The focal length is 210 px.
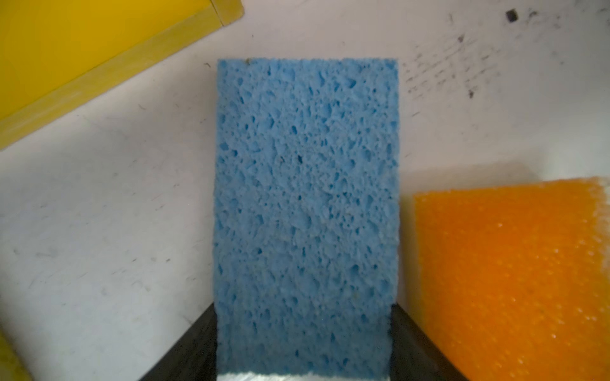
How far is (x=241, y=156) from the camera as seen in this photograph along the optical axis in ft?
0.27

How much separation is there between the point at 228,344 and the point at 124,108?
103mm

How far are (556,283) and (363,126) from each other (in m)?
0.09

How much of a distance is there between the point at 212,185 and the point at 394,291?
0.276 feet

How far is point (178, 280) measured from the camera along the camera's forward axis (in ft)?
0.30

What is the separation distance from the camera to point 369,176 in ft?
0.26

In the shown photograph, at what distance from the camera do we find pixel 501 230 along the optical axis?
7.6cm

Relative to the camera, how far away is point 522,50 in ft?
0.33

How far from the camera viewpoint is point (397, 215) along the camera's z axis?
8.0 centimetres

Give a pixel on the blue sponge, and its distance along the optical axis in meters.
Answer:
(305,181), 0.080 meters

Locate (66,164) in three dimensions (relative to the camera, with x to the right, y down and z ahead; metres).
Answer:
(-0.105, -0.010, 0.094)

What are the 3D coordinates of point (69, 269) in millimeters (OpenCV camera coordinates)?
(-101, 33, 92)

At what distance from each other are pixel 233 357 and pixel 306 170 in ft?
0.23

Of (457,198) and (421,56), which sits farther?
(421,56)

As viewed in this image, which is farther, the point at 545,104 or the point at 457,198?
the point at 545,104

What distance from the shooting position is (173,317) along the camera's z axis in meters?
0.09

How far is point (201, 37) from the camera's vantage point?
0.320 feet
